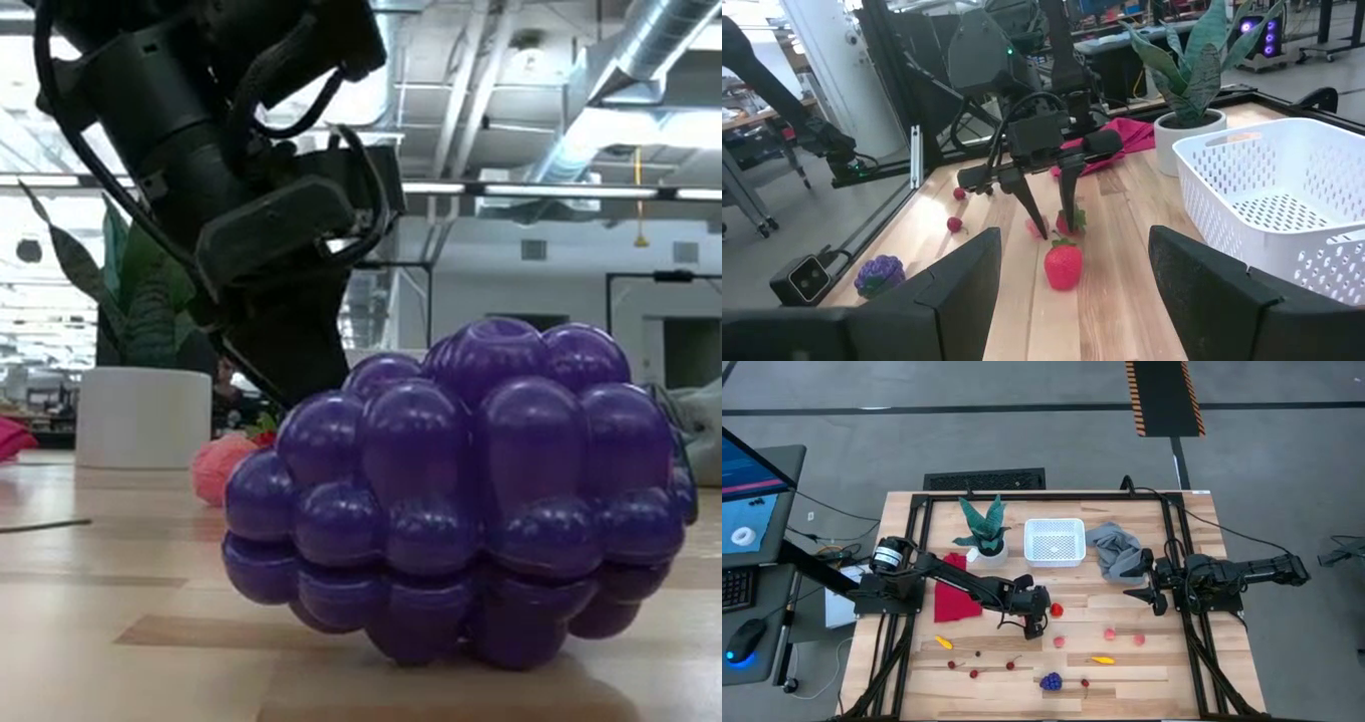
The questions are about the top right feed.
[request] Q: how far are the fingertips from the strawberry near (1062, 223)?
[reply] 300mm
